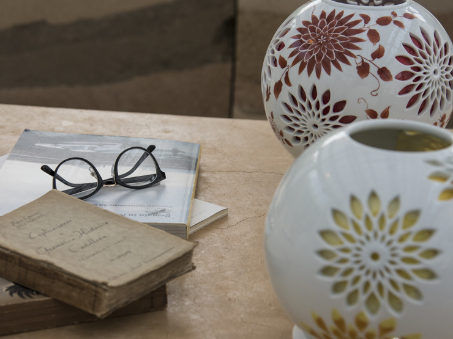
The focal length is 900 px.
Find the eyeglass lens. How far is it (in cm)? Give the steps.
Location: (76, 178)
Edge pixels: (56, 170), (97, 184)
Apparent size = √((97 − 56)² + (184 − 170)²) = 43 px
True size ≈ 5.3 cm
Distance from the camera = focal length × true size / apparent size = 900 × 5.3 / 43 = 110.9 cm
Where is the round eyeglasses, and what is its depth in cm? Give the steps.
Location: (123, 173)
Edge pixels: (51, 181), (159, 166)
Apparent size = √((159 − 51)² + (181 − 166)²) = 109 px
True size ≈ 13.8 cm
Distance from the camera = focal length × true size / apparent size = 900 × 13.8 / 109 = 113.9 cm
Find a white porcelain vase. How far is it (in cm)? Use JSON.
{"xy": [357, 65], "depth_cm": 104.4}
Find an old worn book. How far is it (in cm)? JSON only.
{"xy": [76, 252], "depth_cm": 91.7}
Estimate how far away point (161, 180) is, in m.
1.13
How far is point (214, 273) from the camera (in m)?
1.00
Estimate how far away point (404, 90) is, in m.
1.05
